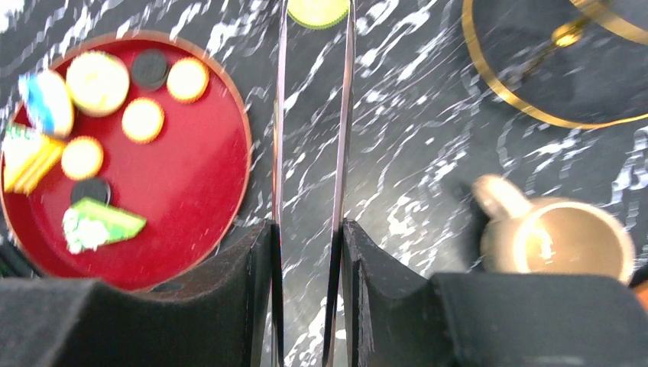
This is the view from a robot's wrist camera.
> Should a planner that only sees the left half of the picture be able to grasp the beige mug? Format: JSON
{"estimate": "no"}
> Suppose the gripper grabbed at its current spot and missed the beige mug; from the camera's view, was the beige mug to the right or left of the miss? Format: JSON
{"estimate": "right"}
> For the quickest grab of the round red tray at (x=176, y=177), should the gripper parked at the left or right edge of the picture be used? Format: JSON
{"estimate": "left"}
